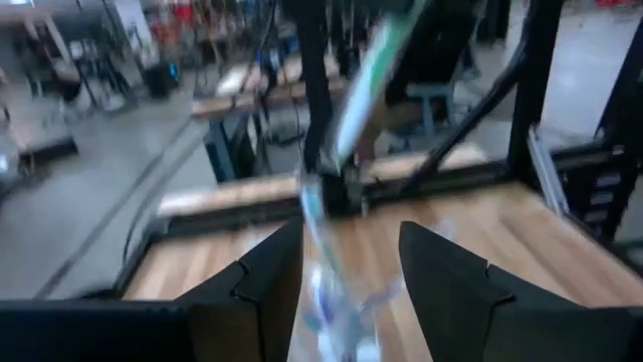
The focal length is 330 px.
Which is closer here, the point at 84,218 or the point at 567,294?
the point at 567,294

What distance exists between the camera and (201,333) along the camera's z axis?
3.6 centimetres

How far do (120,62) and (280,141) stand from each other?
3586mm

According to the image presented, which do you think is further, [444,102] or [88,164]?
[88,164]

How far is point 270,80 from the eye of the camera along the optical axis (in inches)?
63.89

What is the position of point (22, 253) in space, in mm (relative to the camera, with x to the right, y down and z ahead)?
(-2120, 494, 2267)

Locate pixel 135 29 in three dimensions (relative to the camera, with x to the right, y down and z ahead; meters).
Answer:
(-2.702, -2.208, 4.616)

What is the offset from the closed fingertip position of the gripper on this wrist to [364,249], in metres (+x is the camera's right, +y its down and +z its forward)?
(0.057, 0.090, 0.430)

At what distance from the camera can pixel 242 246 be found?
59.4 centimetres

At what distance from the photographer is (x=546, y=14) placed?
49.1 centimetres

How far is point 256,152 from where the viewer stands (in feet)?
8.451

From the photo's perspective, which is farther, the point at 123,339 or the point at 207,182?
the point at 207,182

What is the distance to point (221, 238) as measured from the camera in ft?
2.038

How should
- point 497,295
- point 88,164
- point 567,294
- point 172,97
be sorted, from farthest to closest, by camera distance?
point 172,97, point 88,164, point 567,294, point 497,295

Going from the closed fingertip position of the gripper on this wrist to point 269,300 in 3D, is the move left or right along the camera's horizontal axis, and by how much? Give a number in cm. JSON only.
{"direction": "left", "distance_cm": 2.1}

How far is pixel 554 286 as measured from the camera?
1.389 feet

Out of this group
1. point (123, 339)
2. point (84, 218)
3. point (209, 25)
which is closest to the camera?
point (123, 339)

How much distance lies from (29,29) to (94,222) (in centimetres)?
368.8

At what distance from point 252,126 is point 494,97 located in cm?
241.7

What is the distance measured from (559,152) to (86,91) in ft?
19.137

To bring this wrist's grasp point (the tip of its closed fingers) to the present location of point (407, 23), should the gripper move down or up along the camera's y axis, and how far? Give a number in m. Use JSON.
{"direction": "up", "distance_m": 0.088}

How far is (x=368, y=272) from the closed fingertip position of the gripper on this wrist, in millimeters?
407

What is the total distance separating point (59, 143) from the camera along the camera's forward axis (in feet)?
12.417

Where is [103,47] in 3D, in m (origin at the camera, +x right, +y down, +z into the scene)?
(-3.166, -1.960, 4.640)

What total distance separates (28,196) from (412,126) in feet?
11.745

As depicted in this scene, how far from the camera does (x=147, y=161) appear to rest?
3.446 meters

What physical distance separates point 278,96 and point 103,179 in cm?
258.4
